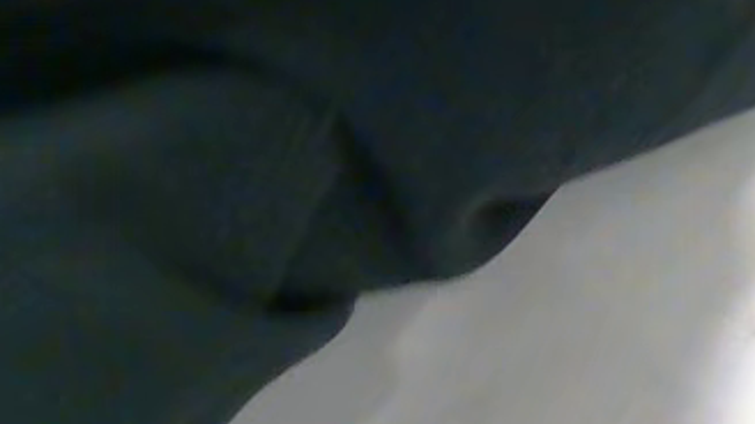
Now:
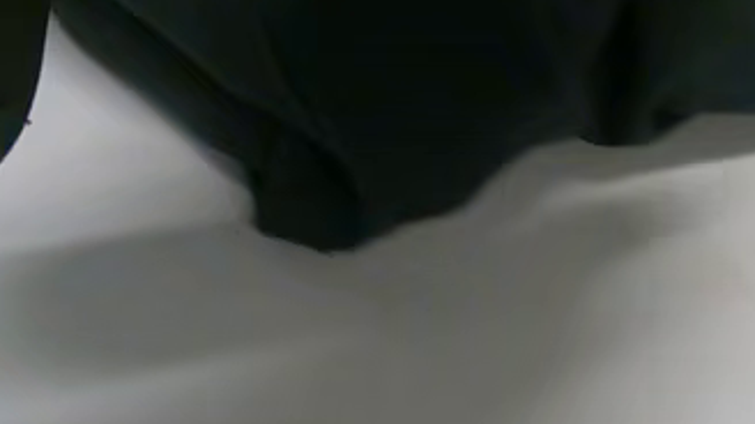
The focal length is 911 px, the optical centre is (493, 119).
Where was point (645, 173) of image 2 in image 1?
[524, 272]
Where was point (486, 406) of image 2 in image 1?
out of view
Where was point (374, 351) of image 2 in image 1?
out of view
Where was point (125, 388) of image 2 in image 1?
out of view
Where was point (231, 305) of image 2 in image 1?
out of view
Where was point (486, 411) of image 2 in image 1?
out of view
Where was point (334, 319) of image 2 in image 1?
out of view
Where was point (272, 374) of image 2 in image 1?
out of view
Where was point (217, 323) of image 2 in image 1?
out of view
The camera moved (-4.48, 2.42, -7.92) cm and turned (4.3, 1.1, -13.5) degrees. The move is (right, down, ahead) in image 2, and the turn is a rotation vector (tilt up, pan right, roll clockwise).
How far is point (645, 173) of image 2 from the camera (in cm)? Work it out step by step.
Same point in image 1: (524, 272)
Lens distortion: small
With the camera's turn undone = (524, 272) rotated by (-4.3, -1.1, 13.5) degrees = (462, 344)
Shift in x = 462 - 645 = -183 px
Pixels from centre = 462 - 493 = -31 px
Depth = (focal length × move right - pixels from centre × move ahead) / shift = (911 × (-4.48) - (-31) × (-7.92)) / (-183) = (-4081.28 - 245.52) / (-183) = -4326.8 / (-183) = 23.6 cm
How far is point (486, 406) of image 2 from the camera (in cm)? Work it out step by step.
Same point in image 1: out of view, so can't triangulate
Depth ≈ 16.1 cm
